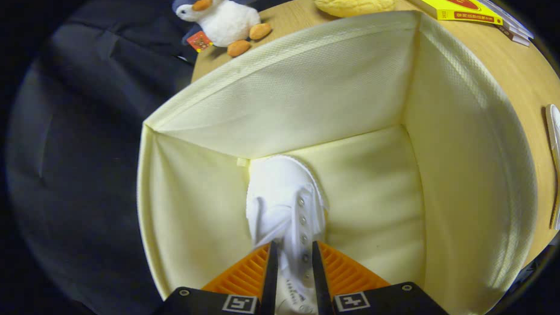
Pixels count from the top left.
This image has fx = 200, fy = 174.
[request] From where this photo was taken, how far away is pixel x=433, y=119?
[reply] 0.106 m
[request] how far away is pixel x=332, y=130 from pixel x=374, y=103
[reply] 0.057 m
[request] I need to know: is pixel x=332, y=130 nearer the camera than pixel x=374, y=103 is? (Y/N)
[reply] N
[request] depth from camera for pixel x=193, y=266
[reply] 0.122 m
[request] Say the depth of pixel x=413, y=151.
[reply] 0.180 m
